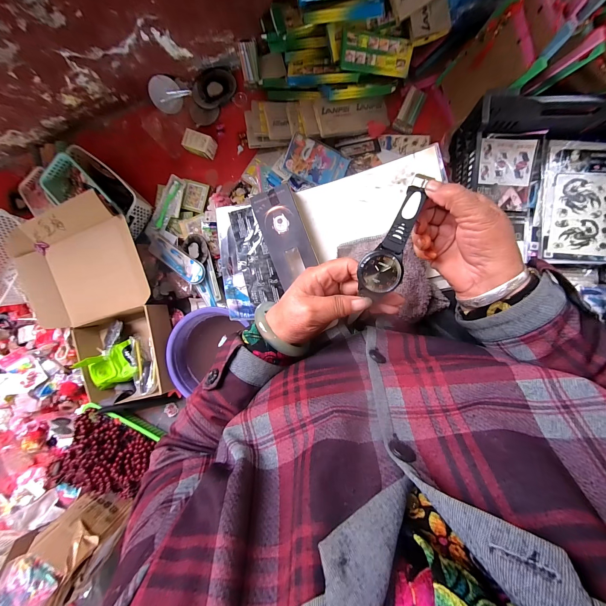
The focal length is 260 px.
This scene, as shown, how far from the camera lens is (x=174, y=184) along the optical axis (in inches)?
32.05

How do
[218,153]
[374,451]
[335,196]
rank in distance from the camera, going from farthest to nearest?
[218,153] → [335,196] → [374,451]

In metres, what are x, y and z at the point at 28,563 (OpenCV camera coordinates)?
(-0.750, 0.710, 0.715)

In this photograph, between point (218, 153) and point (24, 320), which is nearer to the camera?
point (218, 153)

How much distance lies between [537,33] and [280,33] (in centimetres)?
56.4

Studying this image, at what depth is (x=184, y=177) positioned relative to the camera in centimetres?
85.4

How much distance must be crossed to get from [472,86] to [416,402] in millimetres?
798

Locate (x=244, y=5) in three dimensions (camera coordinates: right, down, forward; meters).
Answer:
(-0.147, -0.747, 0.658)

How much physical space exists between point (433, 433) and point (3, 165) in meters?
1.469

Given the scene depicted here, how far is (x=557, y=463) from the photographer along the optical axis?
0.159m

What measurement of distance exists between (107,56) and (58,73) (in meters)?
0.142

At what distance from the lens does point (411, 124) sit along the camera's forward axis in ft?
2.445

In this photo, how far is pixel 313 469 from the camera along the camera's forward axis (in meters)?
0.176

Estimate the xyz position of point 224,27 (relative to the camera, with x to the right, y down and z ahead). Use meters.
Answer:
(-0.209, -0.731, 0.696)

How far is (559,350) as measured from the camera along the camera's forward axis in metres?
0.229

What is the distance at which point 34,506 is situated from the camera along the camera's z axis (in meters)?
0.994

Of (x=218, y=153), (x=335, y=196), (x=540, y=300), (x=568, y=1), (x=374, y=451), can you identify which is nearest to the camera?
(x=374, y=451)

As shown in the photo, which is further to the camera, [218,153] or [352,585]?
[218,153]

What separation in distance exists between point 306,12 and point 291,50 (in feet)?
0.360

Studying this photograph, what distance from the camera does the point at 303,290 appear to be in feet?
0.832

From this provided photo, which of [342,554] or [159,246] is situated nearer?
[342,554]

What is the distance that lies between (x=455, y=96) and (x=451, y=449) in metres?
0.858

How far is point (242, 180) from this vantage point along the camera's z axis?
0.798m
